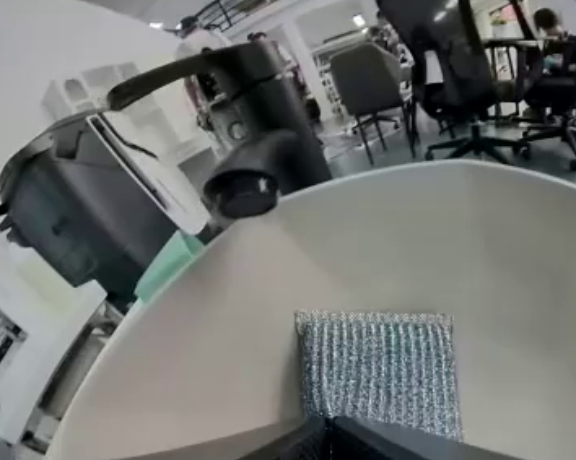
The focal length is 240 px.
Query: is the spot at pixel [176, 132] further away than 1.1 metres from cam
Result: Yes.
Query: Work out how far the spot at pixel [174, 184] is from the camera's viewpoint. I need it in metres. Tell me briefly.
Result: Its depth is about 1.37 metres.
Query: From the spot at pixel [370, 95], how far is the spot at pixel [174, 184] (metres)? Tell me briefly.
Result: About 1.28 metres apart.
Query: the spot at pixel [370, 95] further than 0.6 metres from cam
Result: Yes.
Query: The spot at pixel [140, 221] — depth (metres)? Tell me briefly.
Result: Approximately 1.08 metres.
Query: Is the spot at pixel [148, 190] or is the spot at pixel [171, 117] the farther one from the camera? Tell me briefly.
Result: The spot at pixel [171, 117] lies farther out.
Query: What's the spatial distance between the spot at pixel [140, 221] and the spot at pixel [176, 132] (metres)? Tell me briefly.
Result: The distance is about 2.14 metres.
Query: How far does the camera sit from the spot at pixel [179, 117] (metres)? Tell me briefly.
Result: Depth: 2.96 metres.
